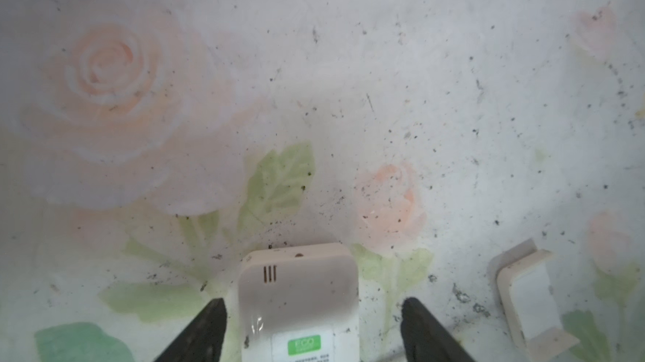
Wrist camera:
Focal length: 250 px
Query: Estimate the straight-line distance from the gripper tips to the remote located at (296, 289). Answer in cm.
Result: 1.6 cm
